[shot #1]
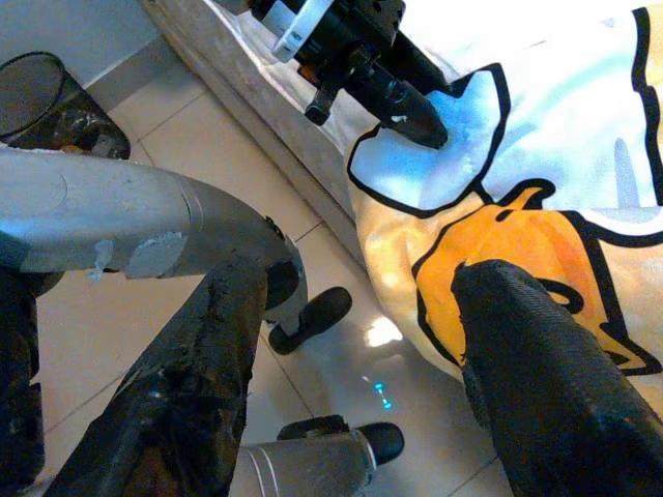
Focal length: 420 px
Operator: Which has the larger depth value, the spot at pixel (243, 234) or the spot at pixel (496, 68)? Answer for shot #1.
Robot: spot at pixel (243, 234)
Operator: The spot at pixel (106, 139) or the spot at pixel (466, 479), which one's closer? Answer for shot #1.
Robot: spot at pixel (466, 479)
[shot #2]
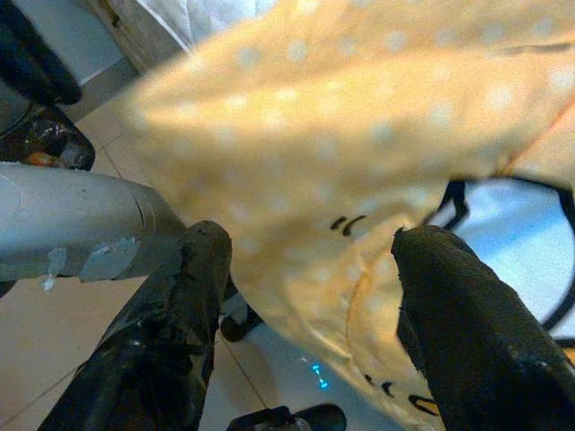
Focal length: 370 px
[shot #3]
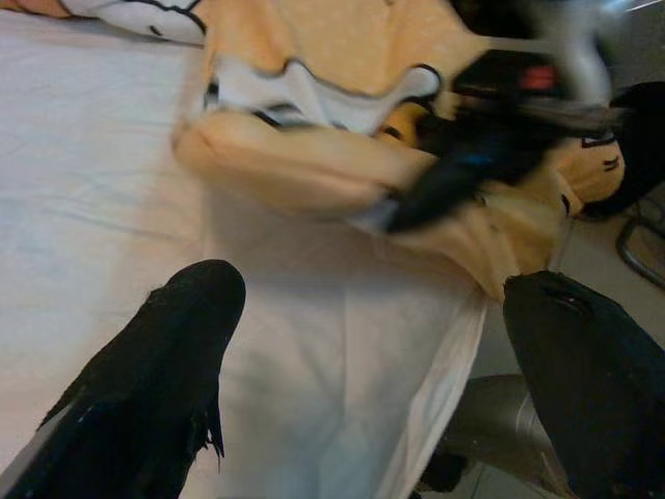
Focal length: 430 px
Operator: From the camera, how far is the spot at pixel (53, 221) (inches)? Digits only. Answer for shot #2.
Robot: 9.8
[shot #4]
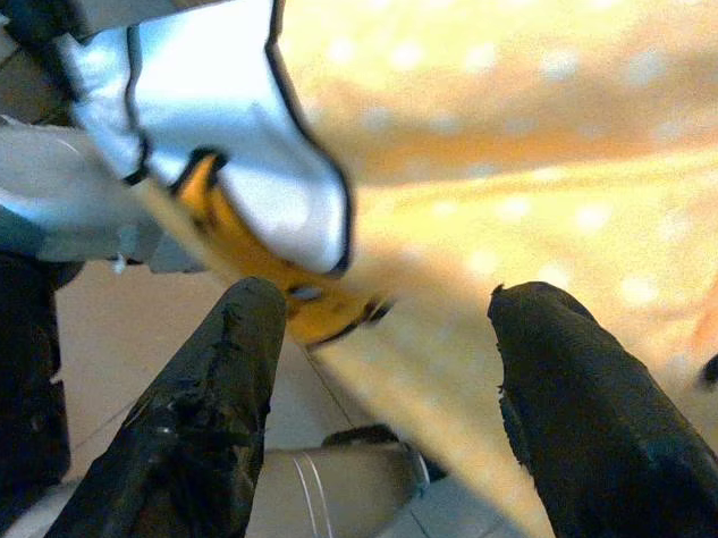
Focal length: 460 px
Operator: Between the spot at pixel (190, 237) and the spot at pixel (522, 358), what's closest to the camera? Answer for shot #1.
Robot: spot at pixel (522, 358)
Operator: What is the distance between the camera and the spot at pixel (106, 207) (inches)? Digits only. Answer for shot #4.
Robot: 11.1
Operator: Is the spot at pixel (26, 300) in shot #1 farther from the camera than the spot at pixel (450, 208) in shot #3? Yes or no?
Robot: yes
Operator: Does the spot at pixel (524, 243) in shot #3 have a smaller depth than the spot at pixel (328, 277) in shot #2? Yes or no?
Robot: no
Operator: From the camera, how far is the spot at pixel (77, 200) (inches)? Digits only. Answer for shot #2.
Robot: 10.6
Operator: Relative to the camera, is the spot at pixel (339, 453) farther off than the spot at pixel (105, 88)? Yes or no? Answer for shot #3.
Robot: no
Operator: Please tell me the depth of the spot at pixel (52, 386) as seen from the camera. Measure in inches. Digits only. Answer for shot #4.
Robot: 11.0
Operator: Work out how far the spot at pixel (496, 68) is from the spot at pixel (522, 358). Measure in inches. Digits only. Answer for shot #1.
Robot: 8.8
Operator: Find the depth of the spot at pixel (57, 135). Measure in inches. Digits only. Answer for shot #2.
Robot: 37.5
